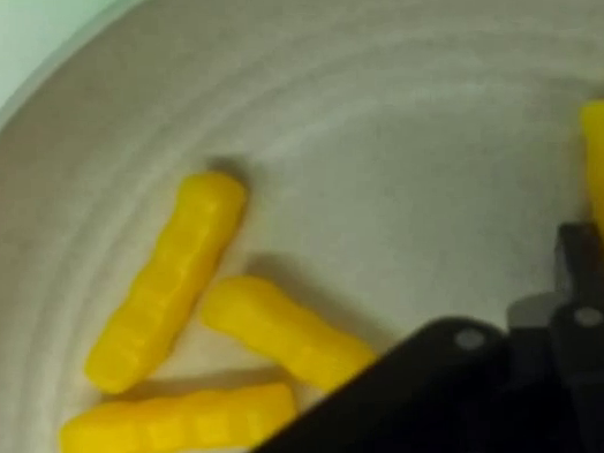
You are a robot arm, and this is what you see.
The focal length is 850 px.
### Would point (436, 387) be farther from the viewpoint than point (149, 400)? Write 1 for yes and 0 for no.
0

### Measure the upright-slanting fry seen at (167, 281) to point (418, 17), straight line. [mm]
approximately 77 millimeters

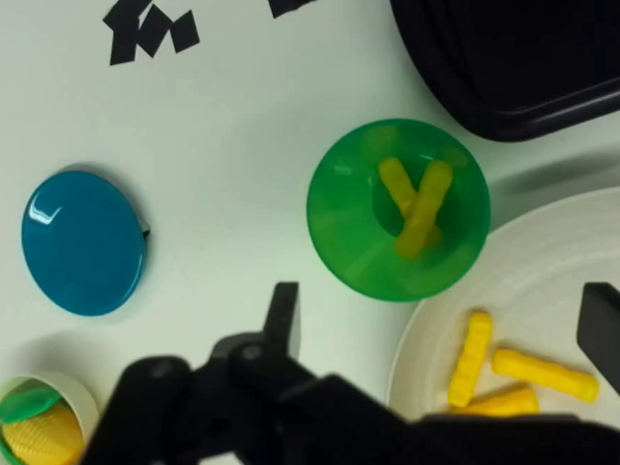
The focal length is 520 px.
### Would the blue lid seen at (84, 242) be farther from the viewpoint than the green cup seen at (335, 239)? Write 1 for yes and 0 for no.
1

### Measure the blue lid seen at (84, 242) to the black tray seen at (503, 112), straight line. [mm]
approximately 276 millimeters

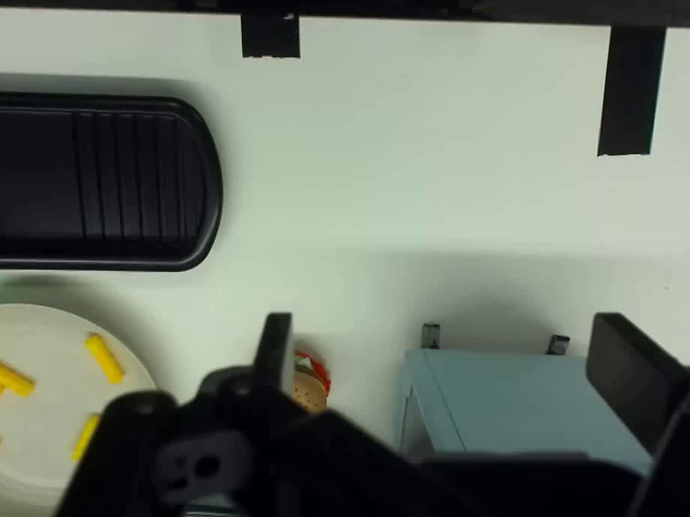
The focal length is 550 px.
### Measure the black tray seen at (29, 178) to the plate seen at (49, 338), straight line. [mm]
approximately 158 millimeters

